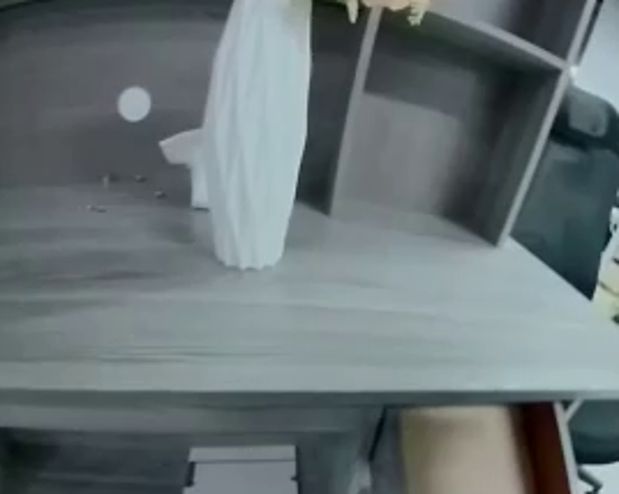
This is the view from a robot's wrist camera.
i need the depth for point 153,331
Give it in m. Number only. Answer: 0.211
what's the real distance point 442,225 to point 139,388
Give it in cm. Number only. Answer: 48.3
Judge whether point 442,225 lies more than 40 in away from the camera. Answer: no
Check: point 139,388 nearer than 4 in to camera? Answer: no
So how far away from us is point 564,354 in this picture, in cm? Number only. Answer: 22.5
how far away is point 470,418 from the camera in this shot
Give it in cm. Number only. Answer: 29.7
